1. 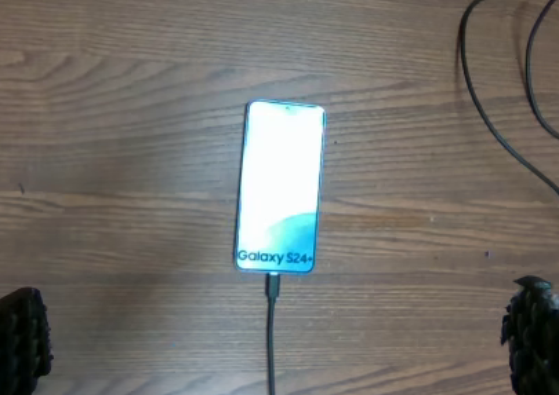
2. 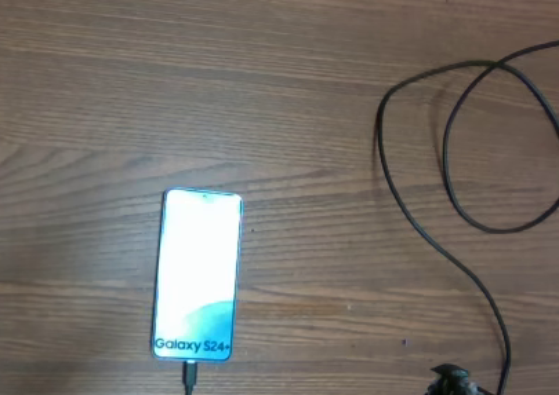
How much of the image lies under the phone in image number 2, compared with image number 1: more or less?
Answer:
less
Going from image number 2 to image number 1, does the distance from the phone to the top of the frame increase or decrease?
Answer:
decrease
